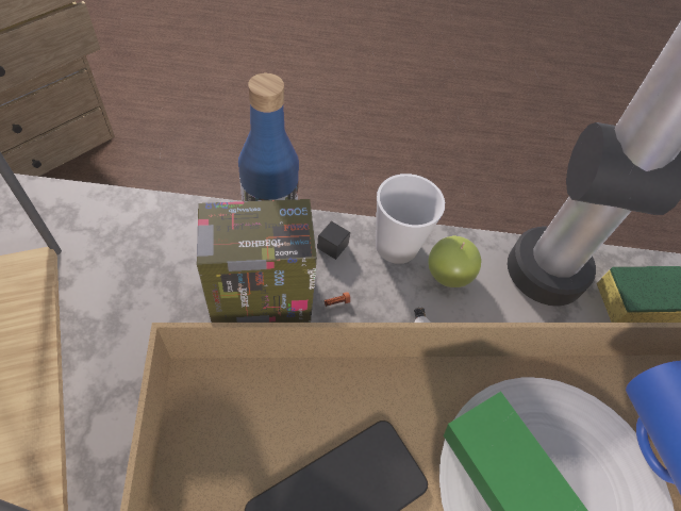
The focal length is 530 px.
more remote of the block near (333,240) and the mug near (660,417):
the block
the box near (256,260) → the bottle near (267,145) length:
117 mm
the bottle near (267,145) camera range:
482 mm
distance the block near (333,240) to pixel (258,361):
163 mm
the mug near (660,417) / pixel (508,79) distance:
2184 mm
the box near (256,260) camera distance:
430 mm
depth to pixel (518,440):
448 mm
